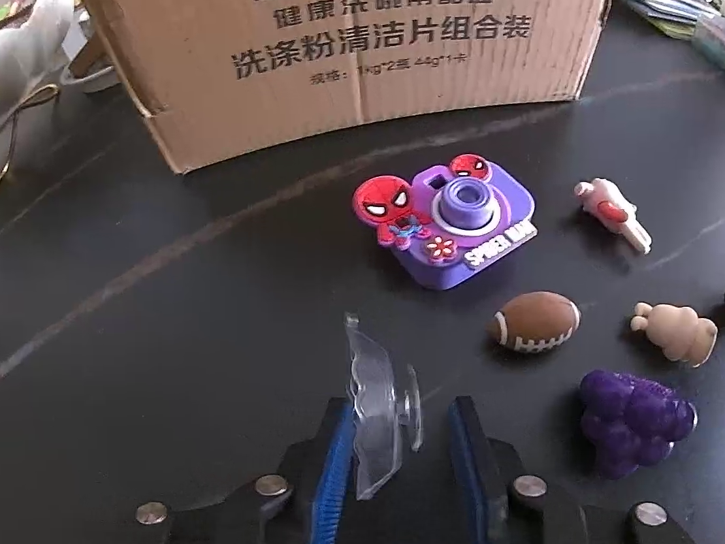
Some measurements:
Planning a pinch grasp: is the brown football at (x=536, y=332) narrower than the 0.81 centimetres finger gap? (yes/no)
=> No
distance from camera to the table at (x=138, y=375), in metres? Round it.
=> 0.14 metres
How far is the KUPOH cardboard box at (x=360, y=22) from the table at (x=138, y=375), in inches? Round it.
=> 7 inches
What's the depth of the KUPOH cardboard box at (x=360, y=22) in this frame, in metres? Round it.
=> 0.14 metres
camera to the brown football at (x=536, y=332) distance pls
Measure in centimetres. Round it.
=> 12 centimetres
